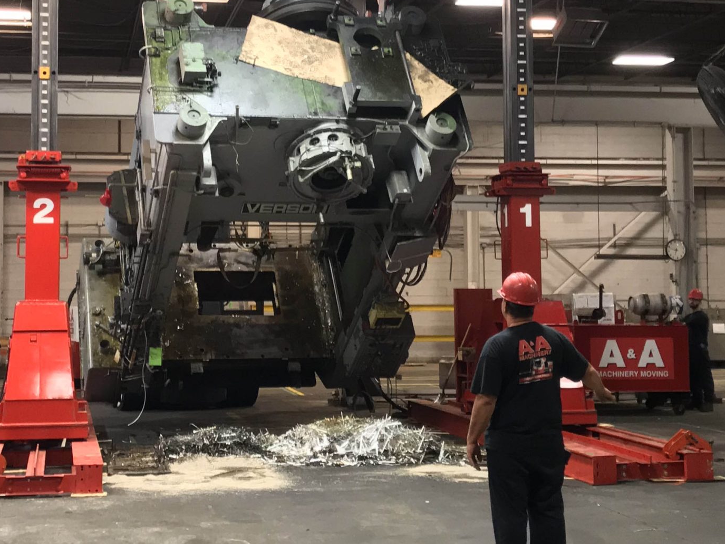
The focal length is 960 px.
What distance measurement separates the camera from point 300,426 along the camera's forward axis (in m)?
9.53

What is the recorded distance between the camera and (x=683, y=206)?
22.0 m

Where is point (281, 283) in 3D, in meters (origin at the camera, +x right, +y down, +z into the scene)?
(-0.90, 0.12, 10.53)

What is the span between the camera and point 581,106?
1675cm

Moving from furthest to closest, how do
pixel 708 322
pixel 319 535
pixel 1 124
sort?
1. pixel 1 124
2. pixel 708 322
3. pixel 319 535

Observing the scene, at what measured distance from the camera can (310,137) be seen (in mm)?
7158

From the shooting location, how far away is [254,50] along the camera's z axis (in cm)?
729

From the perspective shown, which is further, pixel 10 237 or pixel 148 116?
pixel 10 237

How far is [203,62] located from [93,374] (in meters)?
4.36

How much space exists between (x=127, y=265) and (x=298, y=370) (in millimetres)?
2358

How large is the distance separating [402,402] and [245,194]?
5.56 metres

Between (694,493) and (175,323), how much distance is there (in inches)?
205

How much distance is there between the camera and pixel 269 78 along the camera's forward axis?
724 centimetres

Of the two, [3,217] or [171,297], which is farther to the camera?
[3,217]

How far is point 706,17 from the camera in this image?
16785mm

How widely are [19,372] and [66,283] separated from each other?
12.2m

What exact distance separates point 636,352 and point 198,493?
7264 mm

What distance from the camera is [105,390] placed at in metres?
10.9

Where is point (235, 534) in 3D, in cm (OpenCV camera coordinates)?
(-78, 159, 592)

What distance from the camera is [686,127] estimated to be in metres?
22.3

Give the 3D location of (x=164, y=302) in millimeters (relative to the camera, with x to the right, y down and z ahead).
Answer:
(-1853, 281, 8897)

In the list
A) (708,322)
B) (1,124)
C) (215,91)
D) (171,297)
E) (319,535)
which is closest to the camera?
(319,535)

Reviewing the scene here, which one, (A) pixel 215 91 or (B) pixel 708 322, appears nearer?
(A) pixel 215 91
